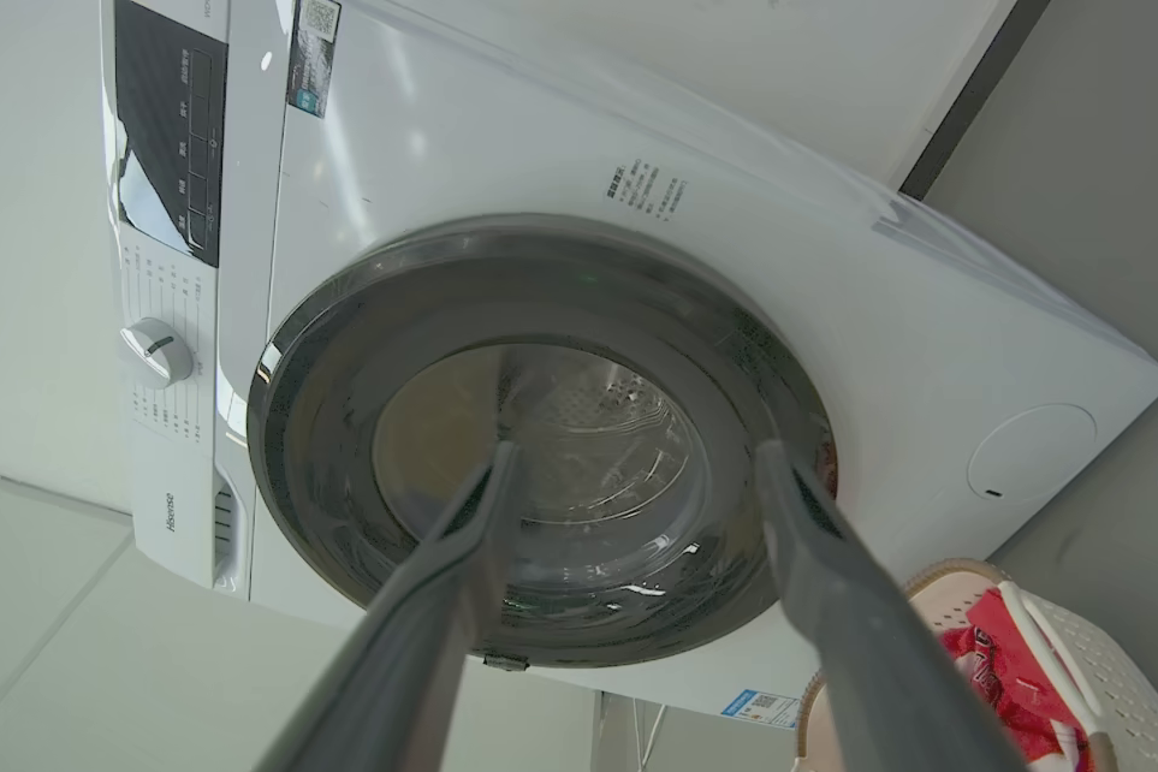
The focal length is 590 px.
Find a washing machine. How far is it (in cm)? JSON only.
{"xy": [473, 248], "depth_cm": 36.2}
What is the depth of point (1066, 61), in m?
0.74
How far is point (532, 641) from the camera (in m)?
0.63
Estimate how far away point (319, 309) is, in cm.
38.8
